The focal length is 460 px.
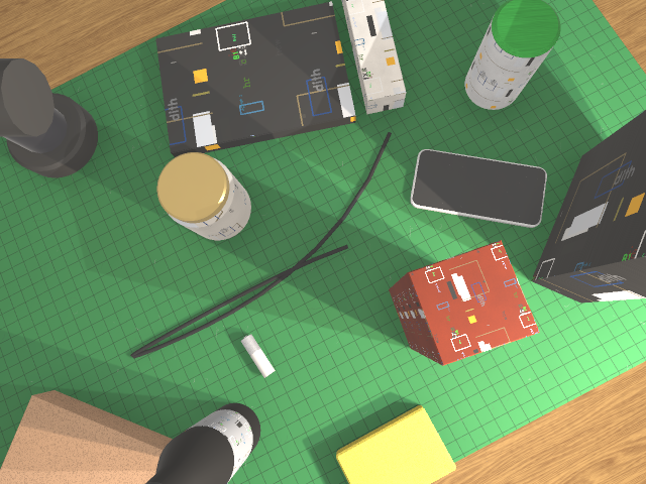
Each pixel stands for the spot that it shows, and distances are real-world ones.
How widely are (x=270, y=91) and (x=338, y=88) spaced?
84 mm

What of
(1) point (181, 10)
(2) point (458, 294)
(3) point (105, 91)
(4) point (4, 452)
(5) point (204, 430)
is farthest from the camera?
(1) point (181, 10)

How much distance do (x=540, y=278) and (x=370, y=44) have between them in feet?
1.085

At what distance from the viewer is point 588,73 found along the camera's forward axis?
0.563m

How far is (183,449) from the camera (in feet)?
1.208

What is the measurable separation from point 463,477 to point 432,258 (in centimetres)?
108.9

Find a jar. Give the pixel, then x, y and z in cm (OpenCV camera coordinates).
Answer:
(204,196), at (-11.9, -4.6, 46.1)

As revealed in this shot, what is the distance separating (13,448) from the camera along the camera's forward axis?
49.7 centimetres

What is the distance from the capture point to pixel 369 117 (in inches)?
22.57

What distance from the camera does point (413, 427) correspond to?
19.14 inches

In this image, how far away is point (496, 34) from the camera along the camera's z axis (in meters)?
0.451

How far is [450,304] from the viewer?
13.09 inches

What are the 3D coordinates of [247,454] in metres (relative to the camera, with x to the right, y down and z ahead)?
(-0.076, 0.214, 0.464)

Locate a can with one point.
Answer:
(512, 51)

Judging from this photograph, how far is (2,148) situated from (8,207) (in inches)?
3.18

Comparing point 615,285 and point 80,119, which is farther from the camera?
point 80,119

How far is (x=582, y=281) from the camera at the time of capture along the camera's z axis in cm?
43.9

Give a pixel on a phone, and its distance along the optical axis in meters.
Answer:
(478, 188), 0.540 meters

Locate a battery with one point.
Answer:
[257,355]

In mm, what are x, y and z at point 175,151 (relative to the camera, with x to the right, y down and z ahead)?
(-181, -110, 564)

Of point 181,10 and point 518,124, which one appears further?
point 181,10
